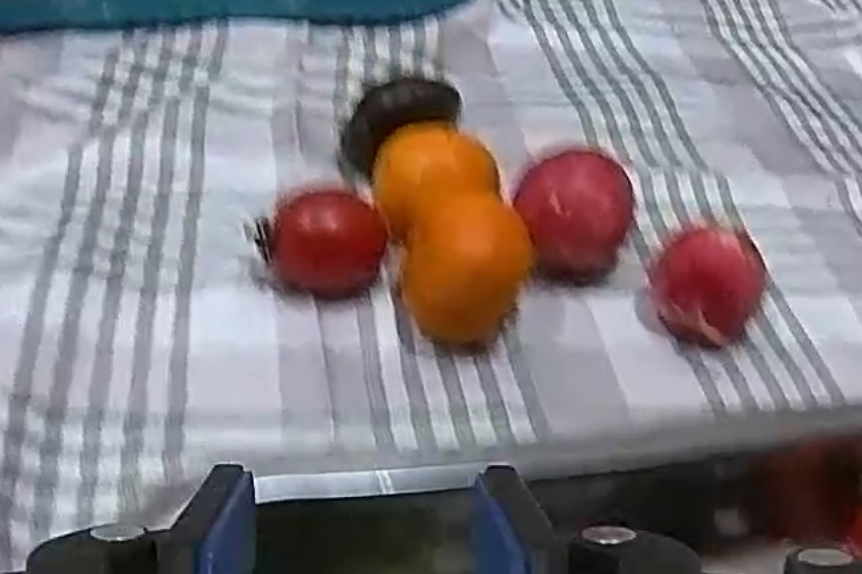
The physical width of the red tomato near (320, 239) comes out to 4 centimetres.
The red fruit near (571, 198) and the red tomato near (320, 239) sit about 8 centimetres from each other.
